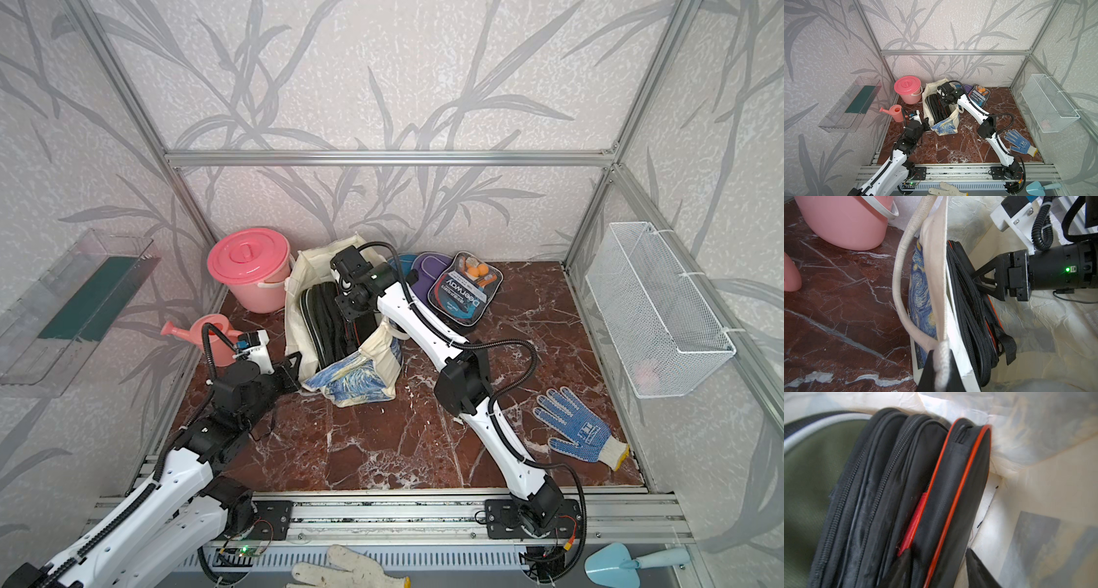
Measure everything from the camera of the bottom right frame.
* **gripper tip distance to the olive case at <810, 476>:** 119 millimetres
